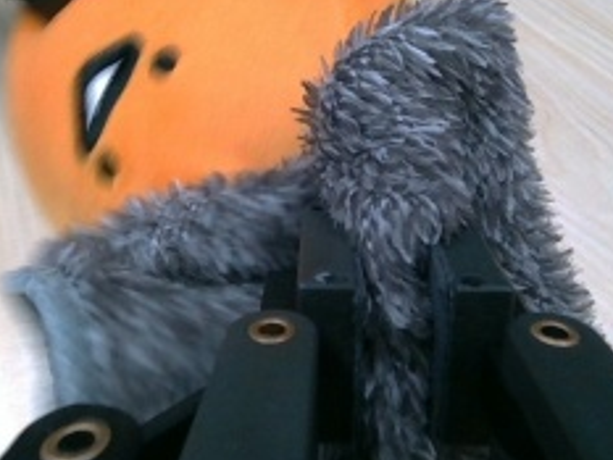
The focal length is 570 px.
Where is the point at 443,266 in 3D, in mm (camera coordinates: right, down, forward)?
(19, 5, 78)

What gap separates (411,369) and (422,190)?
2.7cm

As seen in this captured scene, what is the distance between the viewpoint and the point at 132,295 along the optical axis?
9.3 centimetres

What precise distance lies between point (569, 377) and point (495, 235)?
38 millimetres

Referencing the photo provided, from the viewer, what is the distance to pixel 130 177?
0.432 feet

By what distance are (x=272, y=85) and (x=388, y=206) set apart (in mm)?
41

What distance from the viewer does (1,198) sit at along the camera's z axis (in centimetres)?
22.3

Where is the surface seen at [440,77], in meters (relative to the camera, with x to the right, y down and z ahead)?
(0.021, -0.024, 0.089)

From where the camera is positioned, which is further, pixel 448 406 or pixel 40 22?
pixel 40 22

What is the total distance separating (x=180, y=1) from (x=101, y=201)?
0.177 feet

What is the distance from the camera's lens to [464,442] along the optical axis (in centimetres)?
8.0

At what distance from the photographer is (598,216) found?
196 mm

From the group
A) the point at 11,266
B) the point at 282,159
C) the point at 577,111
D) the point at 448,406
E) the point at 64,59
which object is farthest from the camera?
the point at 577,111

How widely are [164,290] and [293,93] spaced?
4.4cm

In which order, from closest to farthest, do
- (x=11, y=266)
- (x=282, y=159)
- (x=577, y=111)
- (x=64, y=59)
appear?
(x=282, y=159)
(x=64, y=59)
(x=11, y=266)
(x=577, y=111)

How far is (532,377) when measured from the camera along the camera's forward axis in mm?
62

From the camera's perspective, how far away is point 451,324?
0.074 m

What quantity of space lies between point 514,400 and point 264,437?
0.098 ft

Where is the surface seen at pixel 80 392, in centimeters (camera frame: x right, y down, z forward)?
(-3.5, 2.5, 9.0)

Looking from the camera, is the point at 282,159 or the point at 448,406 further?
the point at 282,159

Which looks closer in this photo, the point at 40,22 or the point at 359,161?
the point at 359,161

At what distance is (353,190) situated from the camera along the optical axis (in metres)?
0.089

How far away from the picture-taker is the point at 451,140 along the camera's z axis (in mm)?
90
